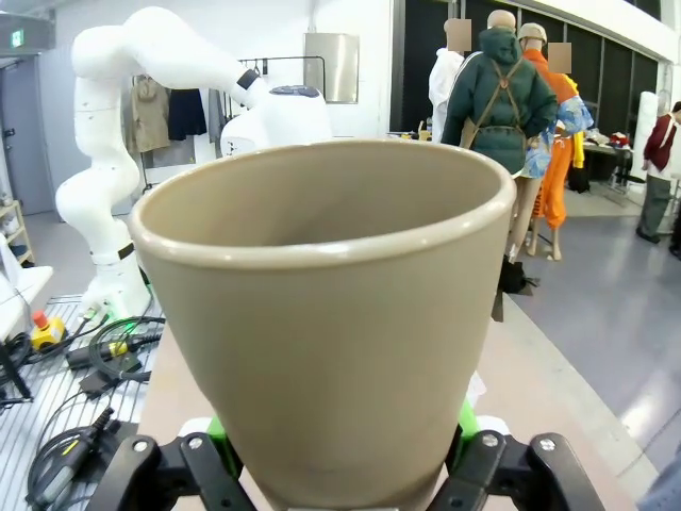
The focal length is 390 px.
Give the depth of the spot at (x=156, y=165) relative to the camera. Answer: It's about 382.1 centimeters away.
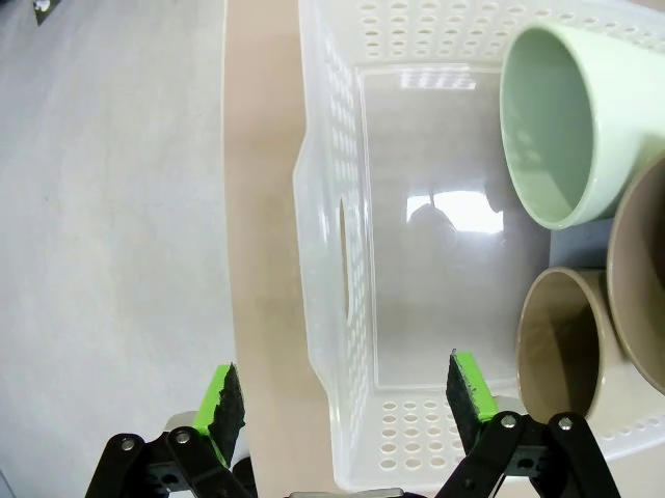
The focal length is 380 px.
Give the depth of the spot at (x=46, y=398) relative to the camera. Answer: It's about 139.2 centimeters away.
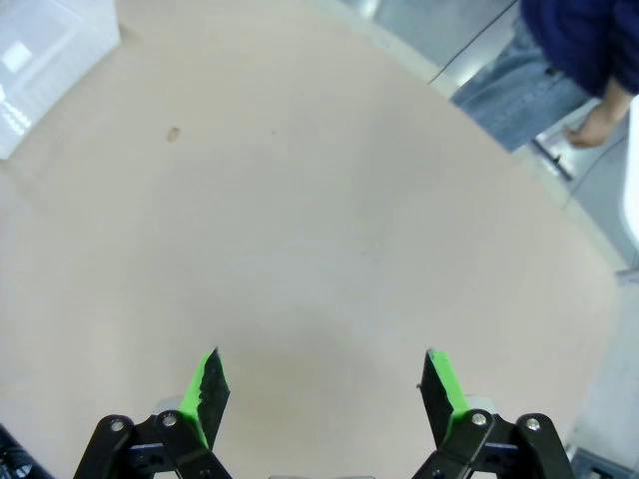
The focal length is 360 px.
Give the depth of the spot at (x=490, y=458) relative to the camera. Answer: It's about 8.5 centimeters away.
